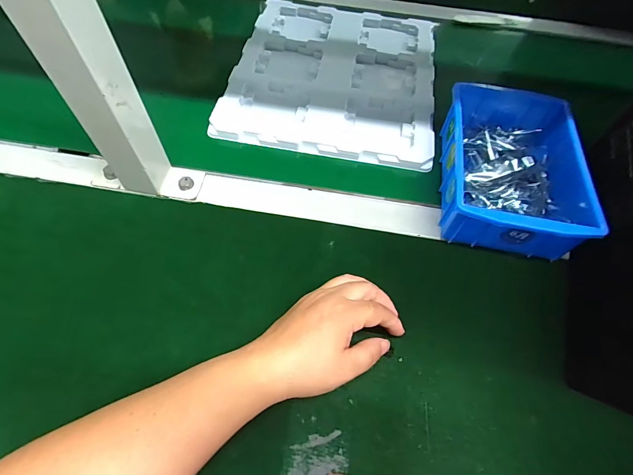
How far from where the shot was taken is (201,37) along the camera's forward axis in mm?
1125

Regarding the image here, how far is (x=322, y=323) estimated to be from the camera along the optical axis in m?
0.255

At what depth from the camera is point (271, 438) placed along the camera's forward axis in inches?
10.63

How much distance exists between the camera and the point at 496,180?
1.273ft

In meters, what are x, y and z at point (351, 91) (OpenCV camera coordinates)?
(0.049, -0.205, 0.493)

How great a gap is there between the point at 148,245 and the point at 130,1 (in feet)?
3.562

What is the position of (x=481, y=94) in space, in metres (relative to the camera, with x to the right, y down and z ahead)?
(0.200, -0.174, 0.427)

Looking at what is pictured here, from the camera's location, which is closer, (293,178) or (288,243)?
(288,243)

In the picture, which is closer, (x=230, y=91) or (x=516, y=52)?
(x=230, y=91)

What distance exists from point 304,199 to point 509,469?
11.91 inches

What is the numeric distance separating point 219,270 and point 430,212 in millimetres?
234

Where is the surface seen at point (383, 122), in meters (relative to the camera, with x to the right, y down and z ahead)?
(0.089, -0.153, 0.466)

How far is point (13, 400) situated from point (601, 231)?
19.96 inches

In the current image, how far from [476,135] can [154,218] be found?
15.43 inches

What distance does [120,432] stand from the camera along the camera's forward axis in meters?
0.214

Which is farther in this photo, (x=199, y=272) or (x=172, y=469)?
(x=199, y=272)

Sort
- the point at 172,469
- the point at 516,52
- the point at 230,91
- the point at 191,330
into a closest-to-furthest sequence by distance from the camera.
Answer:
1. the point at 172,469
2. the point at 191,330
3. the point at 230,91
4. the point at 516,52

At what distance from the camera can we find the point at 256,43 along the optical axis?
0.527m

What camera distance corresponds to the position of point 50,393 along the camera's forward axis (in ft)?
0.913

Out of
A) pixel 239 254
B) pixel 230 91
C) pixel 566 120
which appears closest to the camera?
pixel 239 254

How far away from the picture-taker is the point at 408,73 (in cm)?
52.5

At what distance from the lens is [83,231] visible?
1.169 feet

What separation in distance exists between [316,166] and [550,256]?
0.931ft
